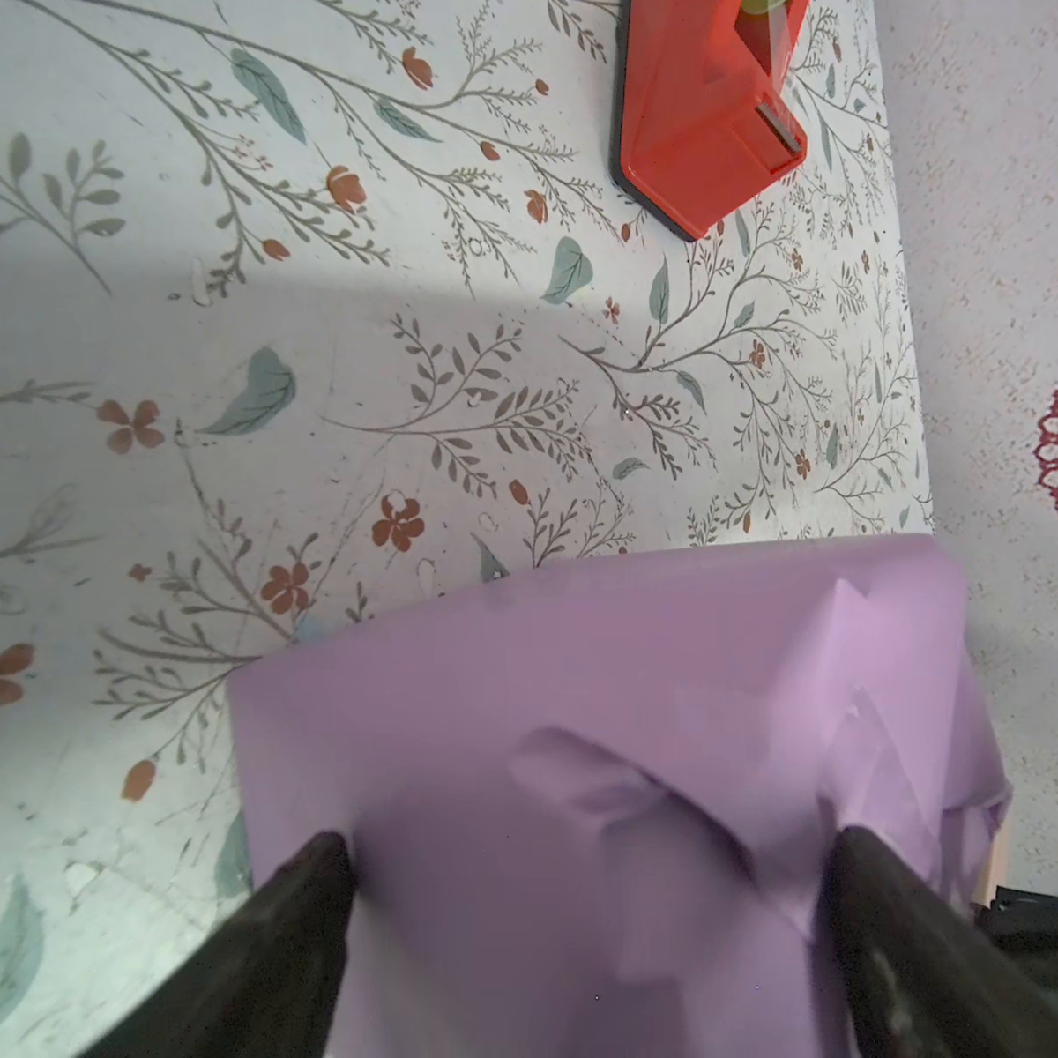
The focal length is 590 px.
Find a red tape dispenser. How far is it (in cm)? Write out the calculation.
Location: (707, 126)
Endpoints: (618, 117), (796, 121)
Size in pixels = √((796 - 618)² + (121 - 117)²) = 178 px
Actual size ≈ 7.6 cm
Depth = focal length × actual size / size in pixels = 590 × 7.6 / 178 = 25.2 cm
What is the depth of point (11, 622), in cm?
12.0
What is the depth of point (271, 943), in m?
0.072
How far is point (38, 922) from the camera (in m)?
0.121
